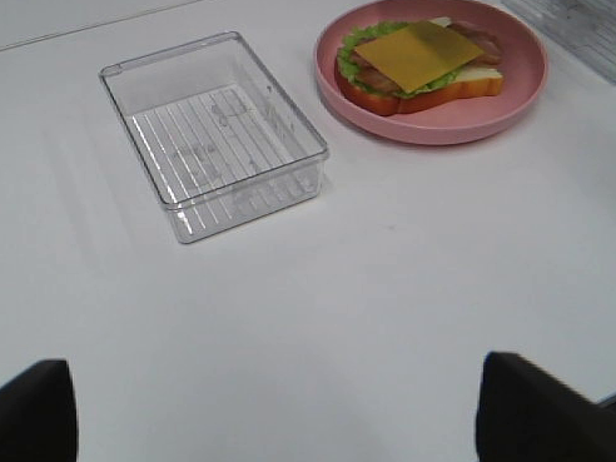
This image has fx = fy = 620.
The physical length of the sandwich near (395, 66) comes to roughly 15.0 centimetres.
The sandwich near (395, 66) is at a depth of 55.6 centimetres.
